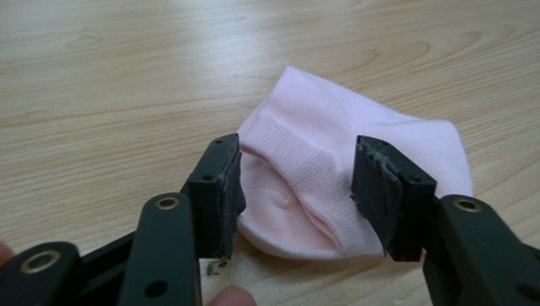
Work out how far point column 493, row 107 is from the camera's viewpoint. Point column 493, row 107 appears at a camera distance of 16.1 cm.
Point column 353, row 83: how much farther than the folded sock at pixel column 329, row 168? Relative to the folded sock at pixel column 329, row 168, point column 353, row 83 is further back by 6.1 cm.
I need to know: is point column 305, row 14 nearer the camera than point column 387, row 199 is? No.
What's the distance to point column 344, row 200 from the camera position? Measured from the camera, point column 344, row 200 is 9.4 cm away.
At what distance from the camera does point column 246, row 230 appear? From the viewpoint of this photo, point column 246, row 230 is 9.7 cm away.
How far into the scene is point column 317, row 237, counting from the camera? From the viewpoint of this photo, point column 317, row 237 is 10.0 cm away.
